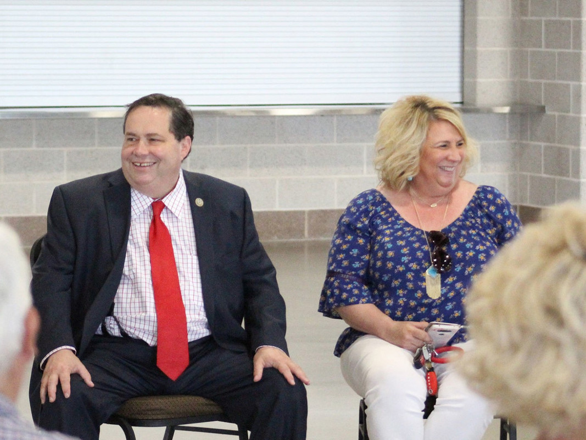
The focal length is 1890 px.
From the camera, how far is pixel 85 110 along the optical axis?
42.8ft

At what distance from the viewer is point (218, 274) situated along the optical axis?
223 inches

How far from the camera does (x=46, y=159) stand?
1354cm

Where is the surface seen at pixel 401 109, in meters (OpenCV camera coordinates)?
(0.35, -0.36, 6.11)

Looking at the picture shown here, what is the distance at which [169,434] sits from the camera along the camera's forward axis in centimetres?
590

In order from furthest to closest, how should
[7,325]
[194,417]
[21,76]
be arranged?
[21,76] > [194,417] > [7,325]

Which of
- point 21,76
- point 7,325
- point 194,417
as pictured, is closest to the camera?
point 7,325

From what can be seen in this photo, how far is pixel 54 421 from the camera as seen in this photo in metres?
5.00

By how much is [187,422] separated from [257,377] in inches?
11.5

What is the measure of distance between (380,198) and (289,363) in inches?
33.3

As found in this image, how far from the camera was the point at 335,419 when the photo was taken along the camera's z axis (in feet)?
24.6

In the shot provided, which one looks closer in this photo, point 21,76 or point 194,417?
point 194,417

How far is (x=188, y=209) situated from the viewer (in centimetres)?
577

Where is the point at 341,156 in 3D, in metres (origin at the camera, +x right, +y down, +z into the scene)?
(0.37, -0.48, 14.40)

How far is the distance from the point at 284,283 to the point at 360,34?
3.04m

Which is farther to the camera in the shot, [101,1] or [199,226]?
[101,1]

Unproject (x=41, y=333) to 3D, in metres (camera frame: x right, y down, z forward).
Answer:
(-0.71, 0.32, 5.31)

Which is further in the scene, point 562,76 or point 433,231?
point 562,76

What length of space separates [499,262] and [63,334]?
3.02m

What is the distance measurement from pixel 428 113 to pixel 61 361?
5.26 feet

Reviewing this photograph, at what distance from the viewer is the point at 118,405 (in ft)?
16.8

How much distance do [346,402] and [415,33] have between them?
695cm

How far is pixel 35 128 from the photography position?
530 inches
